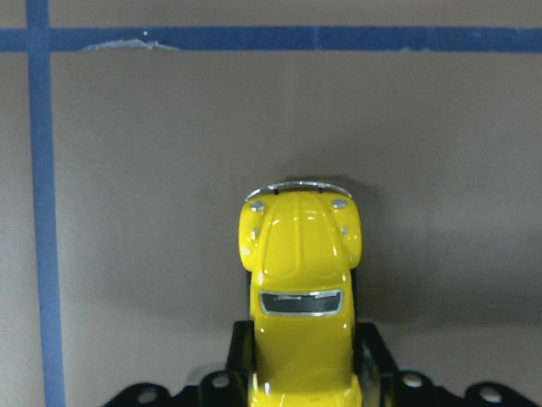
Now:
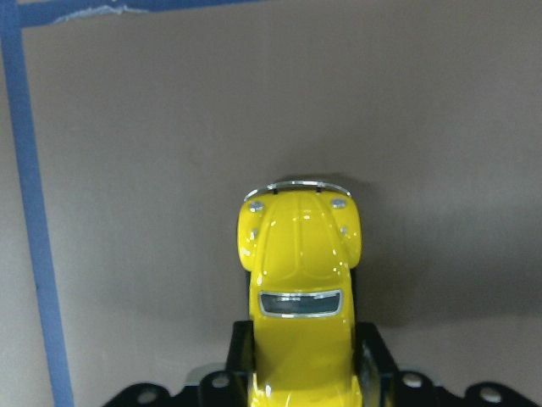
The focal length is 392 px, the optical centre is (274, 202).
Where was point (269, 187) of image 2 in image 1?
moved
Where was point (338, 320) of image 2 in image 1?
moved
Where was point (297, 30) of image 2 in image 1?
[326, 134]
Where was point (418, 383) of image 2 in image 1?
on the gripper
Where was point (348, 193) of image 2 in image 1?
moved
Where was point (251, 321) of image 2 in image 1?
on the gripper
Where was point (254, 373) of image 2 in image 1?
on the gripper
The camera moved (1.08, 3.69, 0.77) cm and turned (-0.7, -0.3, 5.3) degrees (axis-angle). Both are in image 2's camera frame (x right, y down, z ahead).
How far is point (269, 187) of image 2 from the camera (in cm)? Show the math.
Same point in image 1: it moved, so can't triangulate
Depth by eye ≈ 16.9 cm
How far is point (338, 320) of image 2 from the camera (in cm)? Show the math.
Same point in image 1: it moved, so can't triangulate
Depth by eye ≈ 14.2 cm
